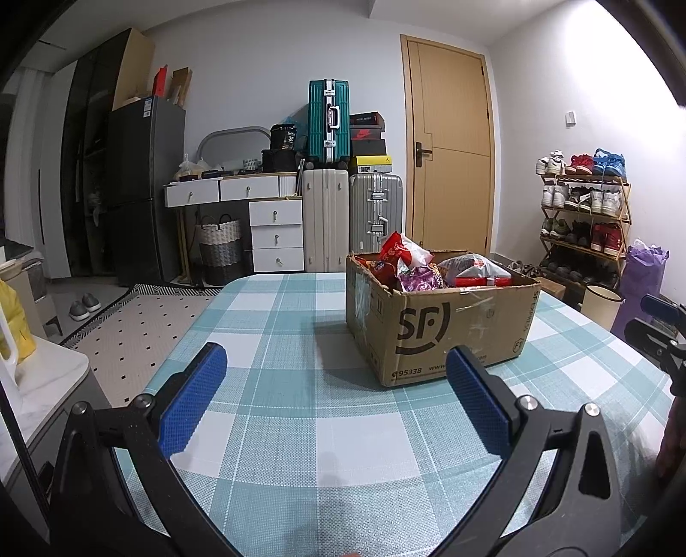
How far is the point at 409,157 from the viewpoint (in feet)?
7.406

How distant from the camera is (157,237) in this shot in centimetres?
164.0

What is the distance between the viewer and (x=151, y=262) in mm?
1684

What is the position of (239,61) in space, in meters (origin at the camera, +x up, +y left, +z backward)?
(1.933, 0.889, -1.680)

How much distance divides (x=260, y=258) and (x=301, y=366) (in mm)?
1644

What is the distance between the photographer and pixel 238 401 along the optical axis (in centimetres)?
25.8

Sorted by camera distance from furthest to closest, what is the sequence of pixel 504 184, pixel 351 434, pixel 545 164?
pixel 504 184
pixel 545 164
pixel 351 434

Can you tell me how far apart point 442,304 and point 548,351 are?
273 millimetres

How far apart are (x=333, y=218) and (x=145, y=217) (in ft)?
4.649

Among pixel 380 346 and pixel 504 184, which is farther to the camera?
pixel 504 184

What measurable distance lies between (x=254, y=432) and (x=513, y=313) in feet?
1.072

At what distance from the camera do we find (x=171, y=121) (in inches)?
62.07

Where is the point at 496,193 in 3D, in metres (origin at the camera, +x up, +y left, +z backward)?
(0.915, -1.735, -2.447)

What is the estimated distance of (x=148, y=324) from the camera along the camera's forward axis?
139.4 cm

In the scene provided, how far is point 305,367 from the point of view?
0.331m

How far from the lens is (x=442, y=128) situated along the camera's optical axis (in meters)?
2.200

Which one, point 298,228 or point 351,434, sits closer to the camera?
point 351,434

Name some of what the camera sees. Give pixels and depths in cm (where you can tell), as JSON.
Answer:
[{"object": "wooden door", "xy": [450, 150], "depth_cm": 228.3}, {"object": "shoe rack", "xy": [588, 214]}, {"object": "teal checked tablecloth", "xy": [300, 420], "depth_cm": 24.1}, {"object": "dark fridge", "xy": [142, 189], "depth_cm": 146.8}, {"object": "brown cardboard box", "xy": [450, 326], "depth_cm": 26.4}]
